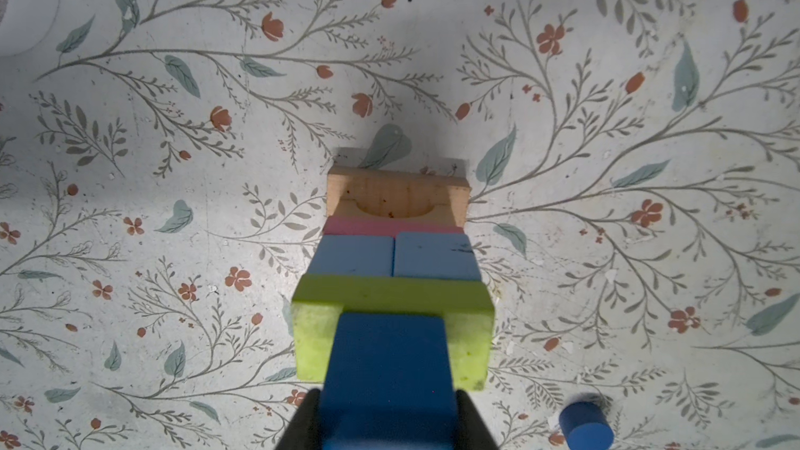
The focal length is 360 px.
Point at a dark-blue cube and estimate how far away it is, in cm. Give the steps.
Position in the image: (387, 407)
Edge pixels: (320, 402), (455, 408)
Span in pixels = sqrt((455 - 320)^2 + (408 - 402)^2) = 135 px
Real span: about 2.9 cm
Distance from the camera = focal length * real span / span in pixels = 360 * 2.9 / 135 = 7.7 cm
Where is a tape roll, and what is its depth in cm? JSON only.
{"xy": [8, 24], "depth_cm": 16.4}
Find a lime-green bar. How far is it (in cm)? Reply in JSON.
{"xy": [458, 300], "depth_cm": 10.7}
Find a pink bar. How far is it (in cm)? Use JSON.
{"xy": [338, 225], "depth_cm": 15.3}
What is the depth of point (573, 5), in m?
0.168
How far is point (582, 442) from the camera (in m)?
0.238
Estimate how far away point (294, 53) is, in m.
0.181
